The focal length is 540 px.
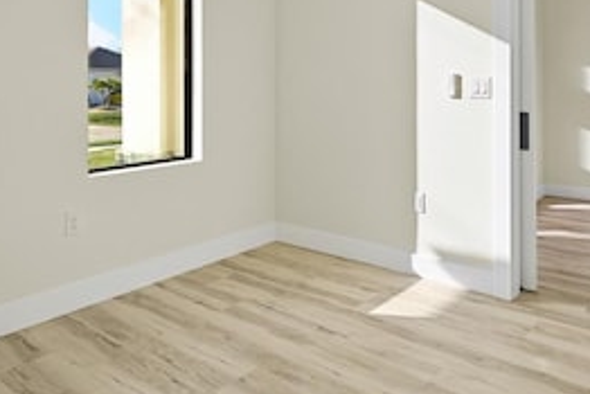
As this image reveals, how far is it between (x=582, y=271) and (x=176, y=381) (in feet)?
7.92

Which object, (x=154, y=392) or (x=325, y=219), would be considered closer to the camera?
(x=154, y=392)

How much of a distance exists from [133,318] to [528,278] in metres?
2.11

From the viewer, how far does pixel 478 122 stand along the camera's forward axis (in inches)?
116

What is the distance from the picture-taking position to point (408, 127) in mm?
3291

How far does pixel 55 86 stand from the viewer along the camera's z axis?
294 centimetres

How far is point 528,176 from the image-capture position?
115 inches

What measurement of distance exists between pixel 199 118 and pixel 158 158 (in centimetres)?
35

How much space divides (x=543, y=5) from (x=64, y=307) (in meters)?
5.00

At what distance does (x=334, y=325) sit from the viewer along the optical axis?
9.30ft

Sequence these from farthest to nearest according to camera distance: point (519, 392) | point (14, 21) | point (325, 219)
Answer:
point (325, 219) → point (14, 21) → point (519, 392)

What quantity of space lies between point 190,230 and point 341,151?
108 cm

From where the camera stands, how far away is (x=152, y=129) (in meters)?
3.57

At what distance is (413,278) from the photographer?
11.1 feet

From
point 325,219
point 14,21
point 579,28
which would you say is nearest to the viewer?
point 14,21

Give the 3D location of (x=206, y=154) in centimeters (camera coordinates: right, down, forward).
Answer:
(-54, -32, 370)

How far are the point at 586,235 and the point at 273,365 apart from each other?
2.80 metres

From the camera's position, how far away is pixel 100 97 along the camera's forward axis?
10.6 ft

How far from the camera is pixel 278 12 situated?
392cm

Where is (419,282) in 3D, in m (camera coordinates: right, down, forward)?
(0.78, 0.48, 3.31)

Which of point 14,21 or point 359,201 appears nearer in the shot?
point 14,21

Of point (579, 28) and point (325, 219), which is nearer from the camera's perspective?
point (325, 219)

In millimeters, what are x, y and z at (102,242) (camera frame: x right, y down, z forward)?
(-1008, 198, 3293)
